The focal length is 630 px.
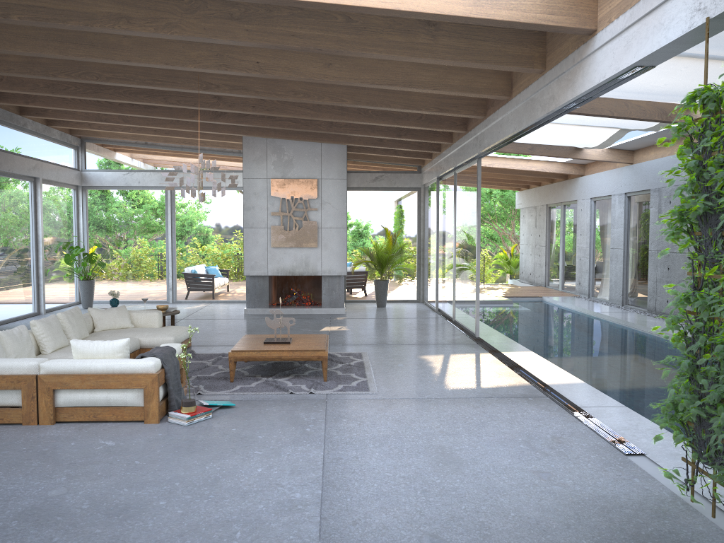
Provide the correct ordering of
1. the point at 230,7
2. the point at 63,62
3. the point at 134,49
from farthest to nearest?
1. the point at 63,62
2. the point at 134,49
3. the point at 230,7

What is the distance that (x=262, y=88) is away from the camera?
8162mm

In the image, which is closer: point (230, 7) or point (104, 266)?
point (230, 7)

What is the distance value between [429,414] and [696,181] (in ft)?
9.92

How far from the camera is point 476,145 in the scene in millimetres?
8995

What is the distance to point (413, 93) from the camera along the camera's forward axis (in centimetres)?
826

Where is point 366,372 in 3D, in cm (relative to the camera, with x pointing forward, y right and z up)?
(714, 5, -115)

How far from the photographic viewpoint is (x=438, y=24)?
5.90m

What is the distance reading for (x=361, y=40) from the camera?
587 cm

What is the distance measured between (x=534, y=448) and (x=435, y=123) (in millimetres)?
5999

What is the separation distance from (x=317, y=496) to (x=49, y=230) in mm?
11219

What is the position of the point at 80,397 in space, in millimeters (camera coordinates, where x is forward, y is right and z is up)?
(5181, -2322, -1043)

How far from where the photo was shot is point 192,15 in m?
5.79

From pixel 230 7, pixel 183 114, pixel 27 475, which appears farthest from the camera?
pixel 183 114

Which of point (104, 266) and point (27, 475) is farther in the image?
point (104, 266)

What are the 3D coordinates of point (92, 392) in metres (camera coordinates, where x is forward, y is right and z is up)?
(5.19, -2.23, -1.00)

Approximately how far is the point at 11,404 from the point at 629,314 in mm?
10939

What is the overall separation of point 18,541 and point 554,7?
4.93m

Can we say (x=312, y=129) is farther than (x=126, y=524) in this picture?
Yes

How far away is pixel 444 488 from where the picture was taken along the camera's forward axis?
12.8ft

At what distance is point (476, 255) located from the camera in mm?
9597

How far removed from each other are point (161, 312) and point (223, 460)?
4853 millimetres

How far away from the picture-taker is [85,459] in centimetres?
437
